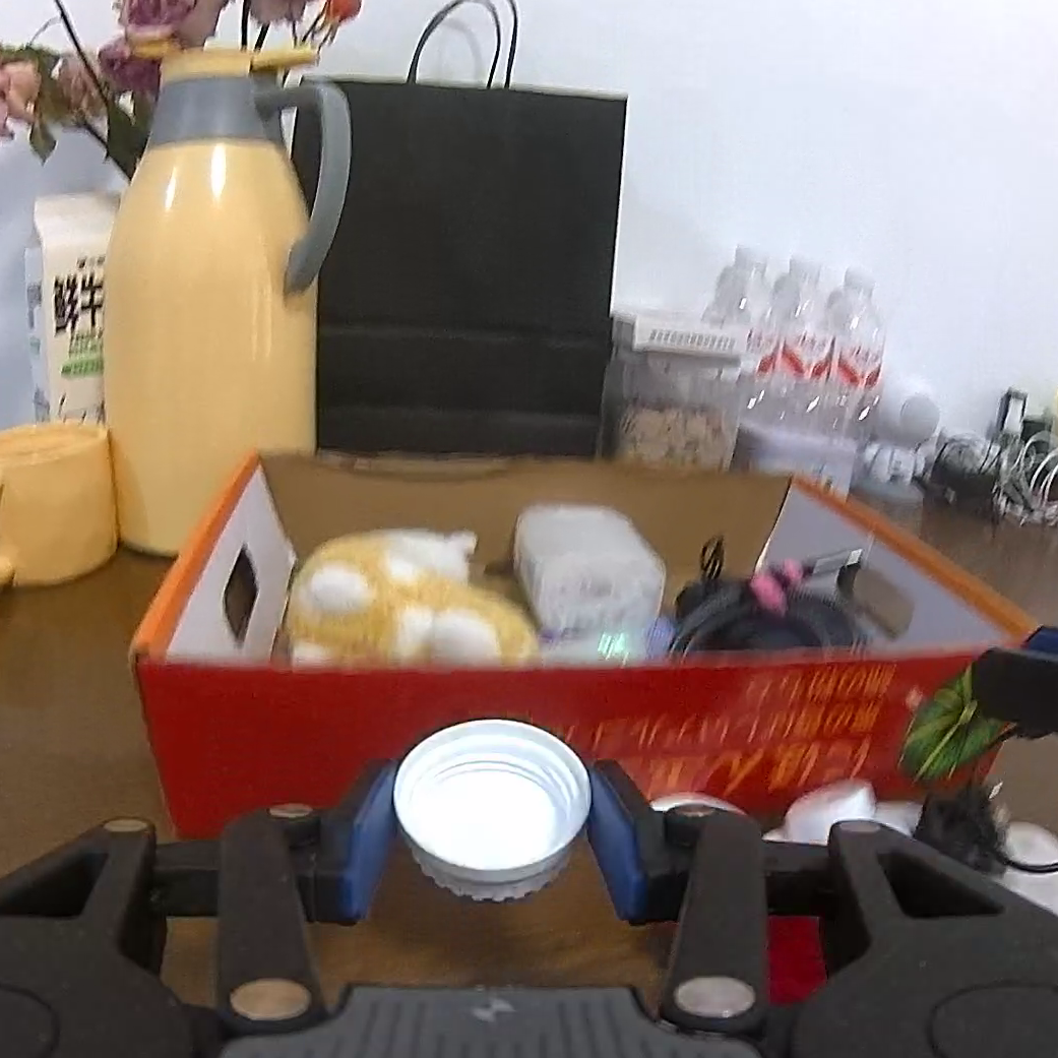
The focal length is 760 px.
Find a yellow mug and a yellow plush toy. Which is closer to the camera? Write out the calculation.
Yellow mug: pixel (34, 511), depth ≈ 36.8 cm
Yellow plush toy: pixel (395, 598), depth ≈ 27.9 cm
Comparison: 27.9 < 36.8
Closer to the camera: yellow plush toy
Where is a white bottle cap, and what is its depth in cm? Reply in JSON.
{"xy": [491, 800], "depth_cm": 12.5}
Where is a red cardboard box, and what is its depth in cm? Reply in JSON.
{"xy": [248, 731], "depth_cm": 20.4}
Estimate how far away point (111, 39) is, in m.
0.488
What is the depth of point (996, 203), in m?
0.655
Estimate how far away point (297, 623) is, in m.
0.282
